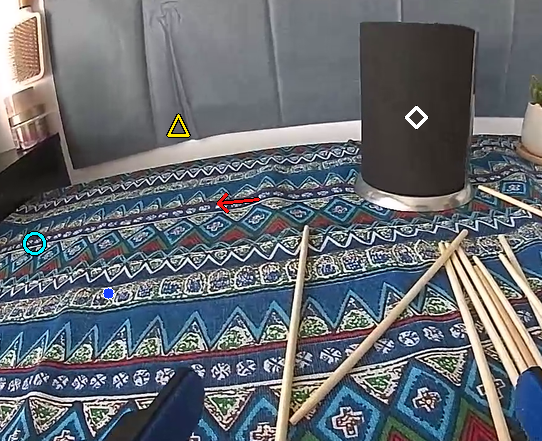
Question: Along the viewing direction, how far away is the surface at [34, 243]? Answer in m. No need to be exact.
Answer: 0.38

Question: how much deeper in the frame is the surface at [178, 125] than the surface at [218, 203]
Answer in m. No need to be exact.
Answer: 0.23

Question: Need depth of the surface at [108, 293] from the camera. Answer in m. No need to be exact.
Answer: 0.27

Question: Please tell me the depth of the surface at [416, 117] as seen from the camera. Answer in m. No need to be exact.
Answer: 0.29

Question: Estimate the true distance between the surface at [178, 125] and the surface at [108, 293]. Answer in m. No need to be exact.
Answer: 0.41

